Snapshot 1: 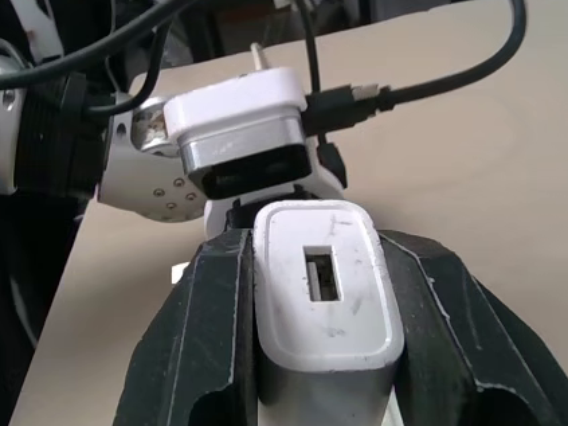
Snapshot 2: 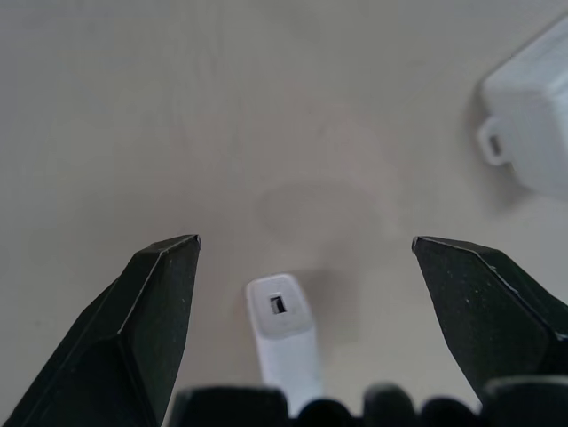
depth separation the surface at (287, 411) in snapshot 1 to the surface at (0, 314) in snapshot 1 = 78.1 centimetres
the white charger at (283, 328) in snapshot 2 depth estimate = 11.7 centimetres
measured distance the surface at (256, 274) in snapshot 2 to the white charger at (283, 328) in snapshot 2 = 2.7 centimetres
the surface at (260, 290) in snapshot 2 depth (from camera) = 12.5 centimetres
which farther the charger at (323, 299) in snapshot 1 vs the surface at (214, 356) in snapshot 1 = the charger at (323, 299) in snapshot 1
